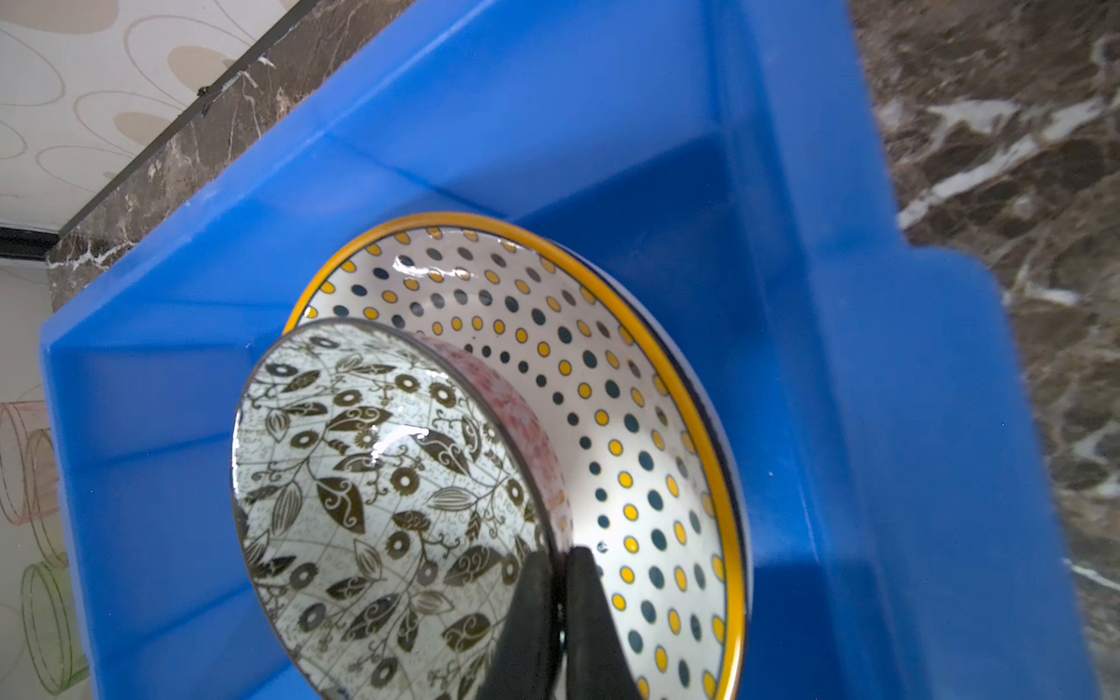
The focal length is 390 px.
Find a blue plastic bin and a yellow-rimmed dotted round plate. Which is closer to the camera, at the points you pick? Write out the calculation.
Blue plastic bin: pixel (830, 324), depth ≈ 5.6 cm
Yellow-rimmed dotted round plate: pixel (461, 278), depth ≈ 14.7 cm
Comparison: 5.6 < 14.7
Closer to the camera: blue plastic bin
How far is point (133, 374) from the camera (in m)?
0.233
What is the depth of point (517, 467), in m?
0.085
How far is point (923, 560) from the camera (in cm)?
5.3
